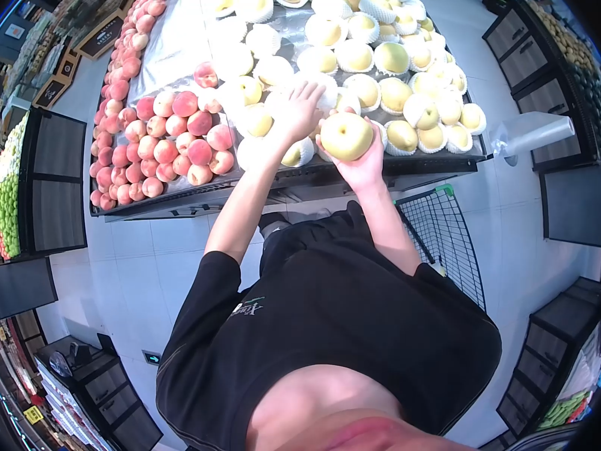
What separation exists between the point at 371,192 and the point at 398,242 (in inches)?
4.41

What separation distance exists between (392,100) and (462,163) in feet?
1.217

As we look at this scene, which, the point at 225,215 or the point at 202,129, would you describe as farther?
the point at 202,129

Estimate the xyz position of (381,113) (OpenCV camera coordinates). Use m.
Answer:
(0.241, -0.327, 0.596)

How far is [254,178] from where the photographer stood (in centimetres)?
40.2

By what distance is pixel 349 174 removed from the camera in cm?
40.9

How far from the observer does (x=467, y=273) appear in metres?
0.864

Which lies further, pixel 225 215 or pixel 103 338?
pixel 103 338

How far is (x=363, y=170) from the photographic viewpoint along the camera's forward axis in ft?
1.283

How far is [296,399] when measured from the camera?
0.161 metres

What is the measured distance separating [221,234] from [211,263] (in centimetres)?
5.6

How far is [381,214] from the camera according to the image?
1.348 feet

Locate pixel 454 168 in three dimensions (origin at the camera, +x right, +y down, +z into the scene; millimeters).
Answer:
(593, -214, 723)

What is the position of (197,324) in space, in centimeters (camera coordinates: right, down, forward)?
(-13.6, 13.4, 26.8)

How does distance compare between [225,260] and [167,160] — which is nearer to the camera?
[225,260]

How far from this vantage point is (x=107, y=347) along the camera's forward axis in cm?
187.5

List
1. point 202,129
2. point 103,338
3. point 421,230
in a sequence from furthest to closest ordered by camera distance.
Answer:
point 103,338
point 421,230
point 202,129

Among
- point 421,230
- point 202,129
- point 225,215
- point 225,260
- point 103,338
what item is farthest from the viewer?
point 103,338

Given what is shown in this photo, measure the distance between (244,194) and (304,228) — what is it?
0.218 m

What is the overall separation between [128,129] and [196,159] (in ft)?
0.962

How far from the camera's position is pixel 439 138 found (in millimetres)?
565

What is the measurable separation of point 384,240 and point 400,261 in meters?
0.054

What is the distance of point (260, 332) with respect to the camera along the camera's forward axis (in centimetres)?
23.3
